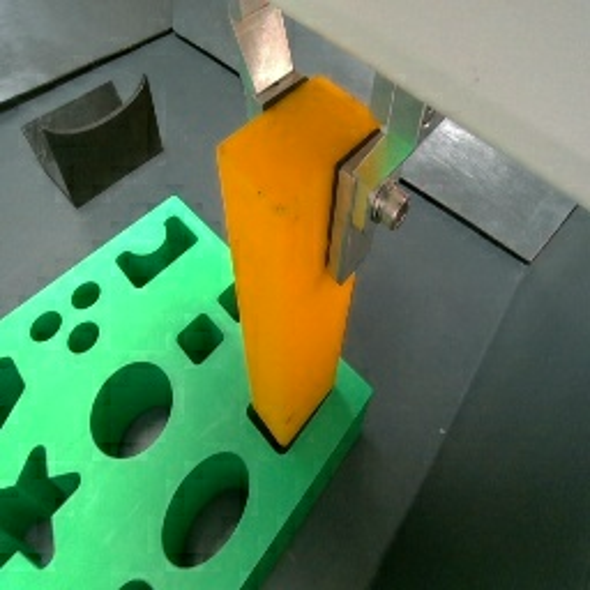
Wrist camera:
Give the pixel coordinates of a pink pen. No pink pen visible.
